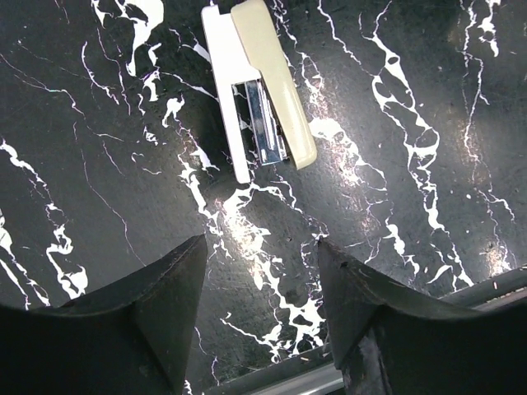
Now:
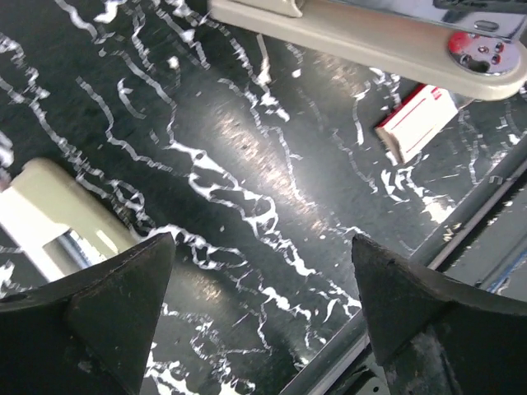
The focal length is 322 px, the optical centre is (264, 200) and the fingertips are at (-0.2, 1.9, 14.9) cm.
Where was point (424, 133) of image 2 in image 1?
out of view
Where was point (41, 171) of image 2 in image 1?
[260, 8]
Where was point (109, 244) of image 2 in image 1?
[290, 109]
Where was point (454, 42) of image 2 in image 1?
out of view
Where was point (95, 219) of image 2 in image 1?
[287, 76]
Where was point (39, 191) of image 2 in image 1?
[250, 24]
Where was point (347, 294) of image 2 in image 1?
[463, 266]
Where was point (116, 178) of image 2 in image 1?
[306, 51]
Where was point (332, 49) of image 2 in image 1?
out of view
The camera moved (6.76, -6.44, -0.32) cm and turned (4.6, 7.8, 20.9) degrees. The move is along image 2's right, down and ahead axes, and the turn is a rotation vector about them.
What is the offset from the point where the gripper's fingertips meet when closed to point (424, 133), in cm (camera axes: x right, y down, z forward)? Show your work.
In image 1: out of view, so can't triangulate
Depth by eye ≈ 27.2 cm
Right of the camera = (x - centre x) × depth / focal length = (424 - 264) × 27.2 / 322 = 13.5 cm
Down from the camera = (y - centre y) × depth / focal length = (133 - 200) × 27.2 / 322 = -5.7 cm
From the fingertips = (right, down, depth) - fingertips = (13.5, -5.7, 27.2) - (-0.2, 1.9, 14.9) = (13.7, -7.6, 12.3) cm
Between the fingers? no
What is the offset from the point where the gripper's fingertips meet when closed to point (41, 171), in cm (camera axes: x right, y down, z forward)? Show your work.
In image 1: (260, 8)
Lens distortion: small
Without the rotation = (260, 8) rotated by (-4.6, -7.8, -20.9) degrees = (155, 58)
Shift in x = 155 - 41 = 114 px
Pixels from centre = 155 - 264 = -109 px
Depth = (focal length × move right - pixels from centre × move ahead) / shift = (322 × 6.76 - (-109) × (-0.32)) / 114 = (2176.72 - 34.88) / 114 = 2141.84 / 114 = 18.8 cm
Right of the camera ≈ -13.2 cm
Down from the camera ≈ -1.7 cm
From the fingertips = (right, down, depth) - fingertips = (-13.2, -1.7, 18.8) - (-0.2, 1.9, 14.9) = (-13.0, -3.6, 3.9) cm
Between the fingers? no
